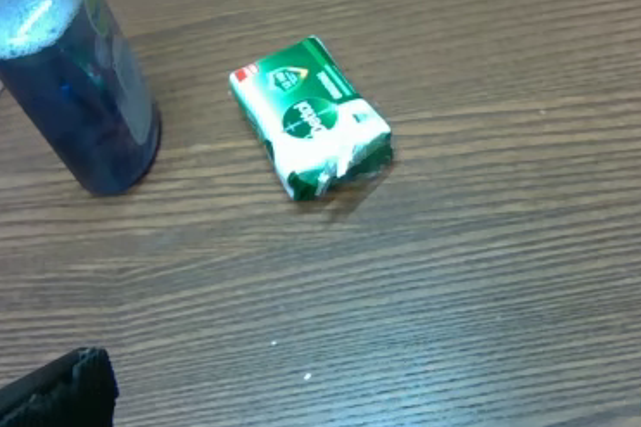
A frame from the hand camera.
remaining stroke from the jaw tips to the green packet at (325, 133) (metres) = 0.177
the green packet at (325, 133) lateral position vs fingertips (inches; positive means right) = -0.9
